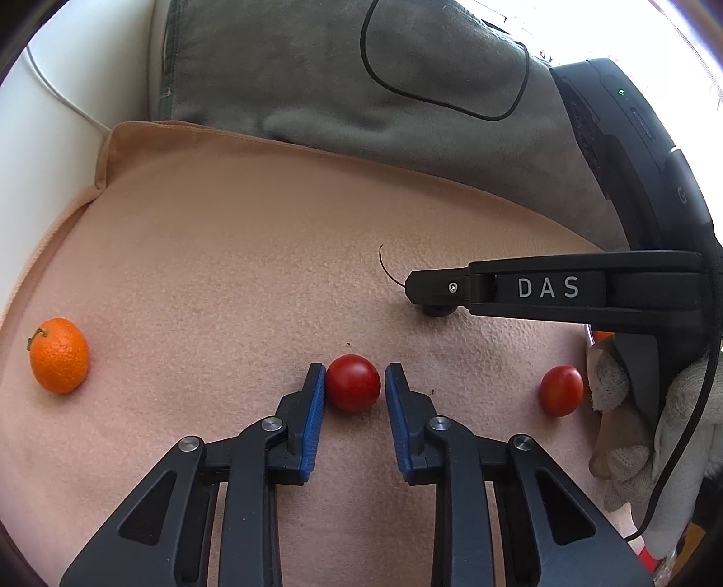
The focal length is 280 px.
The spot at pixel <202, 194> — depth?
173 mm from the camera.

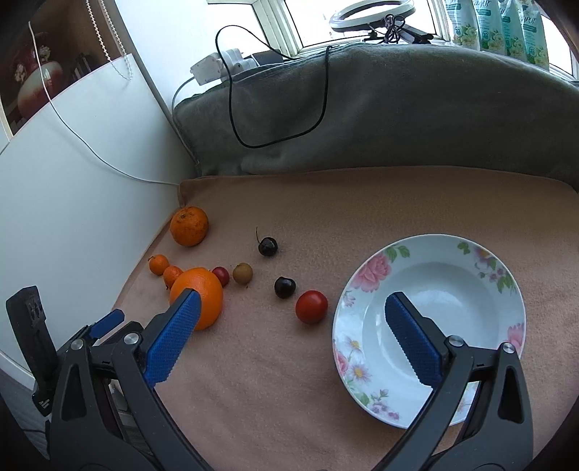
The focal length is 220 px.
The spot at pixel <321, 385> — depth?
159 mm from the camera.

